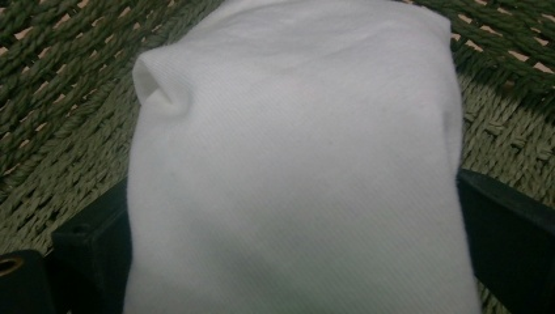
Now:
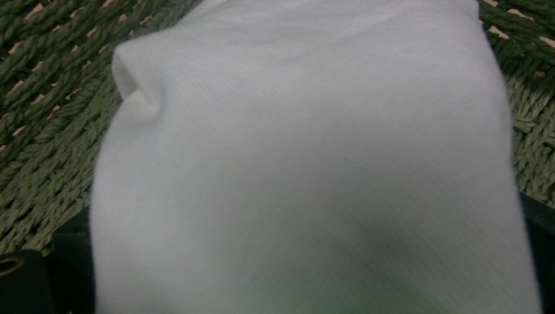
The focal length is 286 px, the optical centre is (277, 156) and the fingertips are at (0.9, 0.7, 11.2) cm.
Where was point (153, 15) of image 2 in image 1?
[163, 23]
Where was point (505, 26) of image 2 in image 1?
[479, 41]
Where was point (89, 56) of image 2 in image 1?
[106, 60]
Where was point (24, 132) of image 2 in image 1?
[45, 128]
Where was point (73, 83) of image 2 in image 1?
[91, 84]
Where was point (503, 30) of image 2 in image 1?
[477, 44]
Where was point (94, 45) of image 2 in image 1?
[111, 50]
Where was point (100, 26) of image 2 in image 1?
[116, 34]
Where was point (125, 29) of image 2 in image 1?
[138, 36]
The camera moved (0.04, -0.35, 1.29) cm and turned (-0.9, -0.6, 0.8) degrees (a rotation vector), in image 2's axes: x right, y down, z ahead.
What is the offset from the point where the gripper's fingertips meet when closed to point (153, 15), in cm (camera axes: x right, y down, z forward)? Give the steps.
In image 1: (163, 23)
Lens distortion: small
With the camera's turn undone = (163, 23) rotated by (0.9, 0.6, -0.8) degrees = (164, 20)
Shift in x = 164 - 153 = 11 px
Pixels from centre = 164 - 277 = -113 px
Depth = (focal length * move right - pixels from centre * move ahead) / shift = (286 * 0.04 - (-113) * 1.29) / 11 = (11.44 - (-145.77)) / 11 = 157.21 / 11 = 14.3 cm
Right of the camera = (x - centre x) * depth / focal length = (153 - 277) * 14.3 / 286 = -6.2 cm
Down from the camera = (y - centre y) * depth / focal length = (15 - 156) * 14.3 / 286 = -7.1 cm
Offset = (right, down, depth) - fingertips = (-6.2, -7.1, 14.3) - (0.9, 0.7, 11.2) = (-7.1, -7.8, 3.1) cm
Between the fingers? no
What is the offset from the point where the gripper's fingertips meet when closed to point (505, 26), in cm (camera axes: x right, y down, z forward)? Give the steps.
In image 1: (479, 41)
Lens distortion: small
With the camera's turn undone = (479, 41) rotated by (0.9, 0.6, -0.8) degrees = (483, 32)
Shift in x = 483 - 505 = -22 px
Pixels from centre = 483 - 277 = 206 px
Depth = (focal length * move right - pixels from centre * move ahead) / shift = (286 * 0.04 - 206 * 1.29) / (-22) = (11.44 - 265.74) / (-22) = -254.3 / (-22) = 11.6 cm
Right of the camera: about 9.4 cm
Down from the camera: about -5.3 cm
Offset = (right, down, depth) - fingertips = (9.4, -5.3, 11.6) - (0.9, 0.7, 11.2) = (8.5, -6.0, 0.4) cm
Between the fingers? no
